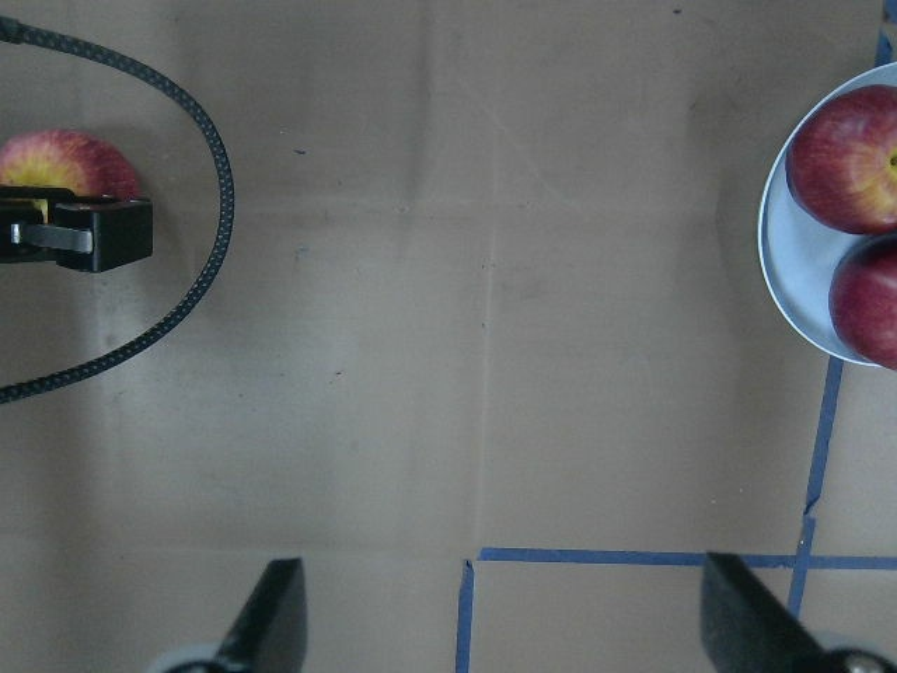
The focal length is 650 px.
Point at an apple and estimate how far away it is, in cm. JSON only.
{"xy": [843, 150], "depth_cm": 33.6}
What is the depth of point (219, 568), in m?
0.460
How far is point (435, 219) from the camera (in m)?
0.410
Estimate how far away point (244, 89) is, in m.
0.394
